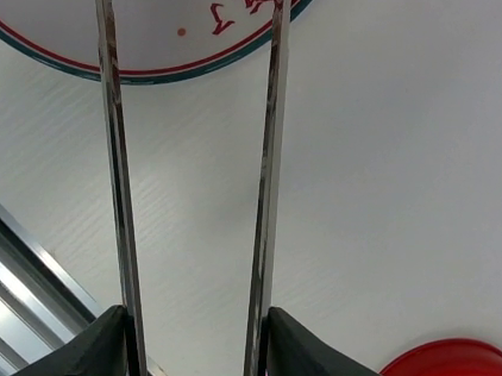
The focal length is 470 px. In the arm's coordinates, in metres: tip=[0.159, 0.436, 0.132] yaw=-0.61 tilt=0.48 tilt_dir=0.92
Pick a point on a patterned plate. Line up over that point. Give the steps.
Patterned plate: pixel (189, 18)
Spot straight below the gripper: (193, 208)
Gap right in the picture: about -0.001 m
Gap up in the picture: about 0.093 m
Picture right, in the arm's axes = (cos(yaw), sin(yaw)) = (cos(-0.61), sin(-0.61)) = (0.820, -0.573)
Picture up, in the arm's axes = (-sin(yaw), cos(yaw)) = (0.573, 0.820)
Move = gap right * picture right + gap up * picture up = -0.001 * (0.820, -0.573) + 0.093 * (0.573, 0.820) = (0.052, 0.077) m
Target = tip + move = (0.159, 0.436) + (0.052, 0.077) = (0.211, 0.513) m
Distance to move = sqrt(0.052^2 + 0.077^2) = 0.093 m
Already lined up (within 0.02 m)? 0.093 >= 0.02, so no
